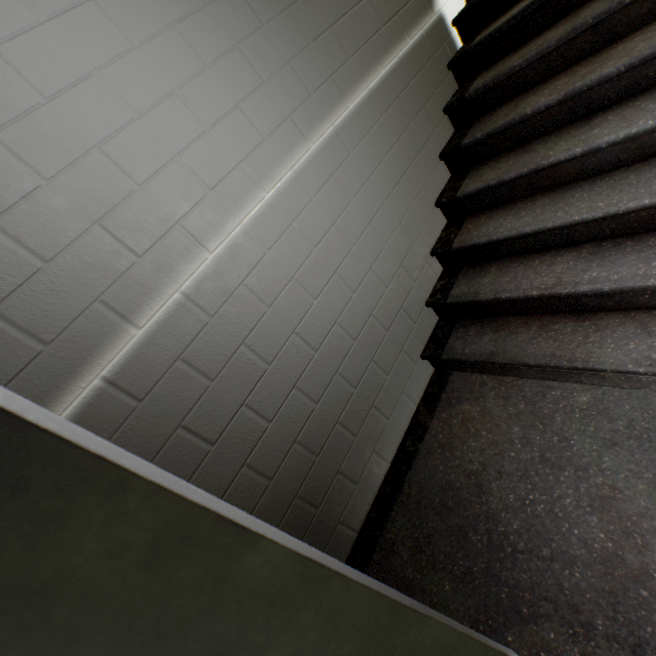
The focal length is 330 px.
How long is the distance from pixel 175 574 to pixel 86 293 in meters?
0.98

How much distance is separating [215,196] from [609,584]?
2.00 m

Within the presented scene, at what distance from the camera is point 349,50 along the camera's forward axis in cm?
180

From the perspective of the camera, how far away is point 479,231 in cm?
199

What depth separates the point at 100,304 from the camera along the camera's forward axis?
1.12 meters

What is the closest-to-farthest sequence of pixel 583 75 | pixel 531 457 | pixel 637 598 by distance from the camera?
pixel 637 598
pixel 531 457
pixel 583 75

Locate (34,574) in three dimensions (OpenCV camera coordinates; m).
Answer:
(-0.35, 0.29, 0.39)

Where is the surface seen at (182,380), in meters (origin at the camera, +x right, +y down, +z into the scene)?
(-0.56, 0.20, 1.27)

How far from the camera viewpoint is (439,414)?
6.40 ft

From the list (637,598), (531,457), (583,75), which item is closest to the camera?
(637,598)

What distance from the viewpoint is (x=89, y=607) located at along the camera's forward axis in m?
0.42

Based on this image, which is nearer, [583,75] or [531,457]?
[531,457]

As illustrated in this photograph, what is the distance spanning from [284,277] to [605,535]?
1591 mm

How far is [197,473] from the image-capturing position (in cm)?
130

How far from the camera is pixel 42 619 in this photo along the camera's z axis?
399mm

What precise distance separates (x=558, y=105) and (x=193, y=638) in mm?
2516

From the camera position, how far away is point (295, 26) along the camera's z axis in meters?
1.60

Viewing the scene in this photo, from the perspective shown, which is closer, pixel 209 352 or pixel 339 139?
pixel 209 352

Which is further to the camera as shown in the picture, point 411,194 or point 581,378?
point 411,194

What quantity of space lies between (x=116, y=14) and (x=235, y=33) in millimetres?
464

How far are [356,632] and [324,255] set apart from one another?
4.66ft

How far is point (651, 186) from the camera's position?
138 centimetres

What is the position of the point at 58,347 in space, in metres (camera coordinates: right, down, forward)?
(-0.87, 0.06, 1.05)
